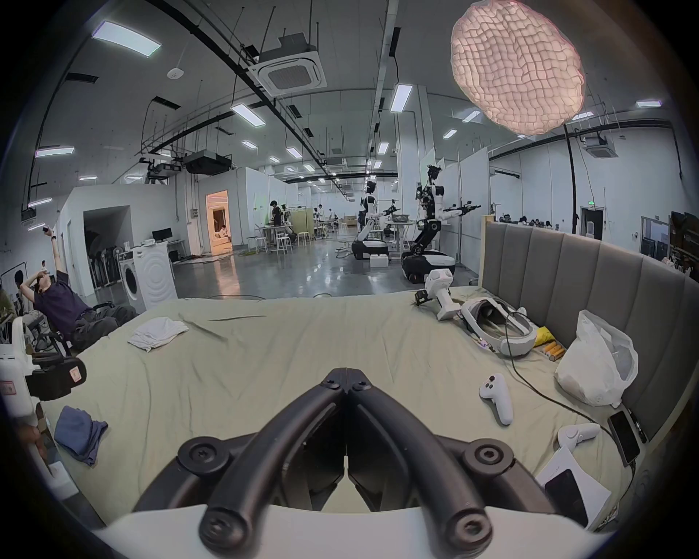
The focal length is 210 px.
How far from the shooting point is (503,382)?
1.093 feet

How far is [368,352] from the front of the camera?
563 mm

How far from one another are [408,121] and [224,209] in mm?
6750

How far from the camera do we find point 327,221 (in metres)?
6.726

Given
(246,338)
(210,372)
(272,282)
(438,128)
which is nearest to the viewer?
(210,372)

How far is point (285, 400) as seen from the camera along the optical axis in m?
0.394

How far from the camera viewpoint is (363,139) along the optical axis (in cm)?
659.6

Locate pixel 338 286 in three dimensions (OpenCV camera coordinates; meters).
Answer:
(-0.147, 0.093, 2.658)

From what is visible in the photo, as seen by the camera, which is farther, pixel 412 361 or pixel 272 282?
pixel 272 282

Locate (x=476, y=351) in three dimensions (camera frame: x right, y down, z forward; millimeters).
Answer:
(367, 209, 506)

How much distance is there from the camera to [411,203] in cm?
533.4

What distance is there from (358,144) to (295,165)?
2.531 metres

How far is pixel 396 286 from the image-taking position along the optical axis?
2529 millimetres

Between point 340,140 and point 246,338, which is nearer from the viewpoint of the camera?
point 246,338

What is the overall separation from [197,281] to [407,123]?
667.5 centimetres

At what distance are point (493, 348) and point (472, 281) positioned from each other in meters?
2.260

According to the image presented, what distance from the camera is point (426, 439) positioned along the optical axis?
5.2 cm

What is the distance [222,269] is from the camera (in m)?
4.094

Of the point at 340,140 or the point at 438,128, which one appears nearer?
the point at 438,128

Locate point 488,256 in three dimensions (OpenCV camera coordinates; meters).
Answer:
(0.693, -0.119, 0.883)

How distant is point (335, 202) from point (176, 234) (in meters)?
5.858

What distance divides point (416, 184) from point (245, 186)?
5.401 meters

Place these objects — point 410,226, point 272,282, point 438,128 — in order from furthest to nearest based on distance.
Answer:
point 438,128 > point 410,226 > point 272,282
